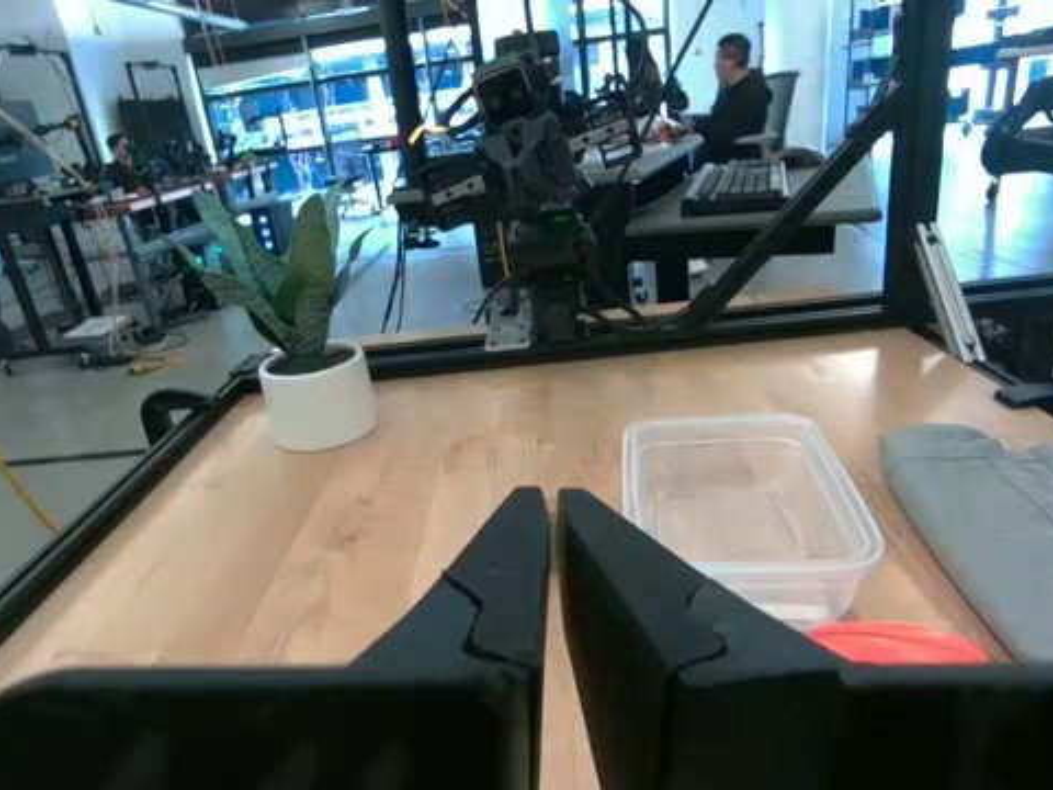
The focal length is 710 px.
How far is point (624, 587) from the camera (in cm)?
7.4
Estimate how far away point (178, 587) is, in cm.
46.6
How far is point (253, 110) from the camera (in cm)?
430.3
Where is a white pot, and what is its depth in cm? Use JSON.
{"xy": [321, 404], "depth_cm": 61.8}
